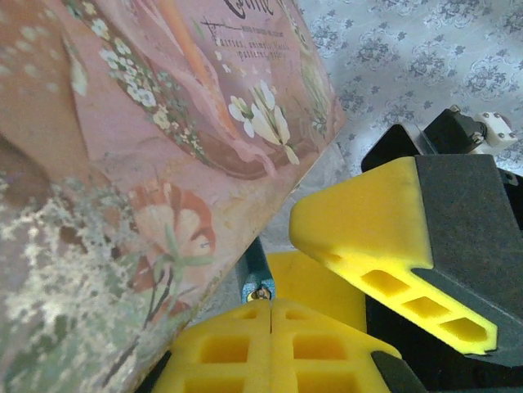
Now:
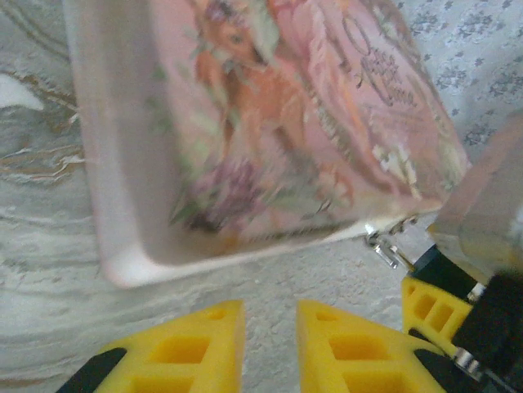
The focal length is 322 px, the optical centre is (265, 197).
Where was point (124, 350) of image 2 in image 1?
on the gripper
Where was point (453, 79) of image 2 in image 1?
[325, 40]
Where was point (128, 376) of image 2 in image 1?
on the gripper
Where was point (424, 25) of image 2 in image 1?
out of view
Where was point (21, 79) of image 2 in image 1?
out of view
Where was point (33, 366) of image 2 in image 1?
out of view
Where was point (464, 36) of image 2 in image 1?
out of view
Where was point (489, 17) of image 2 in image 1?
out of view
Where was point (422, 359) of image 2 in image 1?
on the gripper
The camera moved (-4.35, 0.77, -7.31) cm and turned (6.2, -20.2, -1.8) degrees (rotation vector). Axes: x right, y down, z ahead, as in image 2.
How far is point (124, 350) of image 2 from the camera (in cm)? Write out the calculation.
Same point in image 1: it moves with the camera, so can't triangulate
Estimated depth ~ 6.4 cm
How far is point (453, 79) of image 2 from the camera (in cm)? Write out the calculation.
Same point in image 1: (325, 40)
Lens distortion: small
Without the rotation = (325, 40) rotated by (-6.2, 20.2, 1.8) degrees = (455, 67)
Parallax in y = 67 - 79 = -12 px
Pixels from centre = 67 - 197 = -130 px
Depth = (focal length * move down - pixels from centre * move ahead) / parallax = (322 * 0.77 - (-130) * (-7.31)) / (-12) = (247.94 - 950.3) / (-12) = -702.36 / (-12) = 58.5 cm
